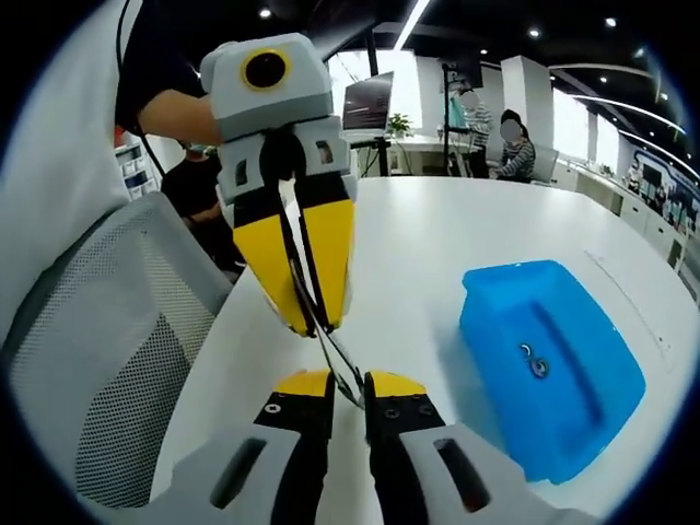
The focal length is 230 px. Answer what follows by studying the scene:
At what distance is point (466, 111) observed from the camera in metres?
1.409

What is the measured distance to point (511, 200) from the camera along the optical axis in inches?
17.94

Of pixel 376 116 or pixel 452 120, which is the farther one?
pixel 452 120

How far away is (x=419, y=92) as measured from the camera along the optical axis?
3.175 m

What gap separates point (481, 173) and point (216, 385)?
260.1 cm

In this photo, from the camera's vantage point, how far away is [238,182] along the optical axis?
10.4 cm

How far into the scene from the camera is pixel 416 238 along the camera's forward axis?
0.322 metres

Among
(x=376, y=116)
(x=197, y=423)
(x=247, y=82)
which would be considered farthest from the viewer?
(x=376, y=116)

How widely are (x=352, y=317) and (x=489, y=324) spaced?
4.71 inches

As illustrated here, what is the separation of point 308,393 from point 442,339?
5.25 inches

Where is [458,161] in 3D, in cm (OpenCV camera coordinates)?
(104.3, -102.4, 190.6)

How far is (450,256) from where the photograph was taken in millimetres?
278

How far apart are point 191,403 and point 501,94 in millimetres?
5135

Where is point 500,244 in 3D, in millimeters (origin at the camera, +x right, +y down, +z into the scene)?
(221, -33, 291)

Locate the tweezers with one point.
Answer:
(334,354)

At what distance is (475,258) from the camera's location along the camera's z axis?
0.269 m

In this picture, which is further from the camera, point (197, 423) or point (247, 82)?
point (197, 423)

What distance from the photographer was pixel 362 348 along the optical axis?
0.588 ft
